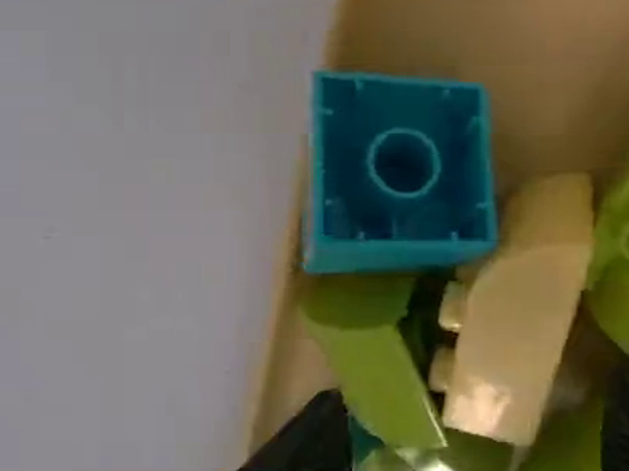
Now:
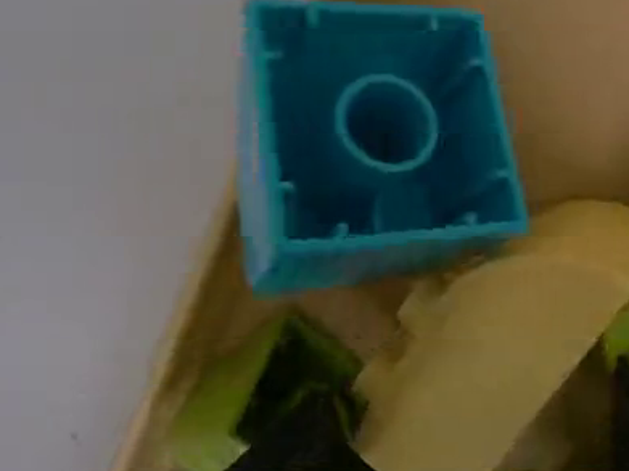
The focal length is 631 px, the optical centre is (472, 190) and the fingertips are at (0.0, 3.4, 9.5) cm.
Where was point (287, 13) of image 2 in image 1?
[340, 82]
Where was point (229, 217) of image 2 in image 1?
[299, 213]
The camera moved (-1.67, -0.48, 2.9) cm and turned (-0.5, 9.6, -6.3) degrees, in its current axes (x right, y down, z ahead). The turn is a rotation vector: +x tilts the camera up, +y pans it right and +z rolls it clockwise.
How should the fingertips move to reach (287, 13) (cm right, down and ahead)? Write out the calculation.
Match in image 1: (340, 82)
Lens distortion: small
Corrected for the turn = (340, 82) rotated by (0.5, -9.6, 6.3) degrees = (238, 50)
Disparity in x = 238 − 287 = -49 px
Pixels from centre = 238 − 472 = -234 px
Depth = (focal length × move right − pixels from centre × move ahead) ÷ disparity = (631 × (-1.67) − (-234) × 2.9) ÷ (-49) = (-1053.77 − (-678.6)) ÷ (-49) = -375.17 ÷ (-49) = 7.7 cm
Right of the camera = (x − centre x) × depth ÷ focal length = (287 − 472) × 7.7 ÷ 631 = -2.3 cm
Down from the camera = (y − centre y) × depth ÷ focal length = (13 − 190) × 7.7 ÷ 631 = -2.2 cm
From the fingertips = (right, down, depth) − fingertips = (-2.3, -2.2, 7.7) − (0.0, 3.4, 9.5) = (-2.3, -5.6, -1.8) cm
Would closing now pinch that exact spot? no
